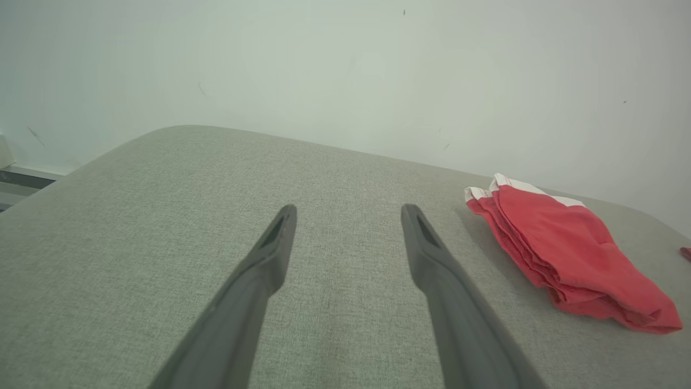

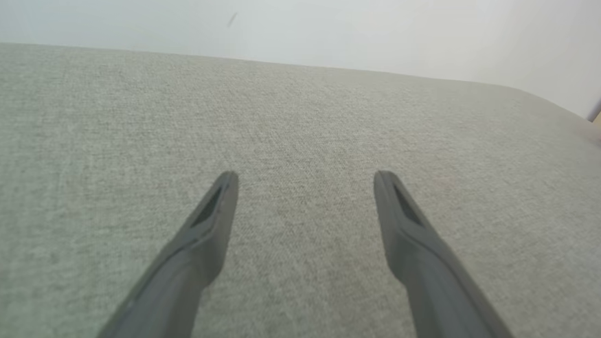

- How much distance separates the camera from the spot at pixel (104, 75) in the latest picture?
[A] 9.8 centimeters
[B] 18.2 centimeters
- B
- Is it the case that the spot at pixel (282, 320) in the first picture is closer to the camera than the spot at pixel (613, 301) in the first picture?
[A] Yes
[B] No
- A
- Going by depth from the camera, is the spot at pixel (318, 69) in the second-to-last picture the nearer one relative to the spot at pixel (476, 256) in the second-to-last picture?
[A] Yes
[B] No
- B
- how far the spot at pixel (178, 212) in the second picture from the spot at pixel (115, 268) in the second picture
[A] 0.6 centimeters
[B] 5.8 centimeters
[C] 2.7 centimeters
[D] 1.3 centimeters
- C
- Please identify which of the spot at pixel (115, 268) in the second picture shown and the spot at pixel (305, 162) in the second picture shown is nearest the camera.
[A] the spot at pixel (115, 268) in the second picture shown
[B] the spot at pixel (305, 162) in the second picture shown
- A
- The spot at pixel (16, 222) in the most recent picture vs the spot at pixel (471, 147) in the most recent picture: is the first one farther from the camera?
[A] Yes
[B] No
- B
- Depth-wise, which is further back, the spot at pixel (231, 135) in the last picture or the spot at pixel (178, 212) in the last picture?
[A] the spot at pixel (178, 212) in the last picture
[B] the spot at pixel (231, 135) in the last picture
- B
